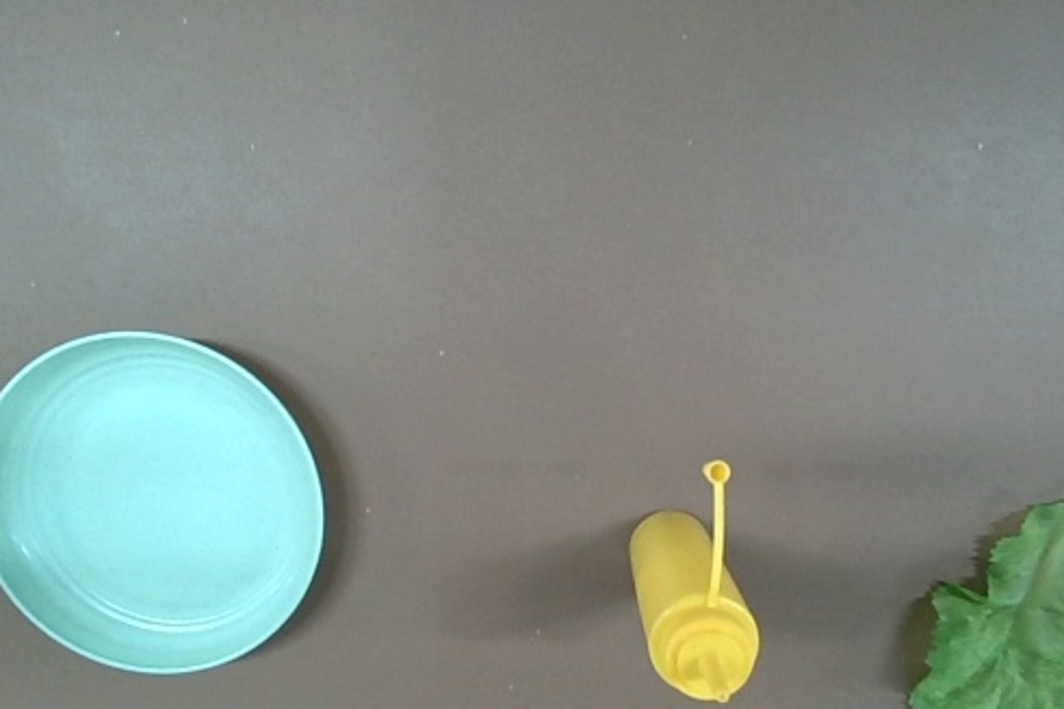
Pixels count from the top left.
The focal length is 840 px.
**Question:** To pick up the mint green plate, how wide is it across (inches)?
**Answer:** It's about 7.8in across.

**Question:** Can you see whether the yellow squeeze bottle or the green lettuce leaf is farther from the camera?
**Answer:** The green lettuce leaf, by depth.

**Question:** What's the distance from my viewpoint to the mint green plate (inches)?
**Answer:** Around 19.3in.

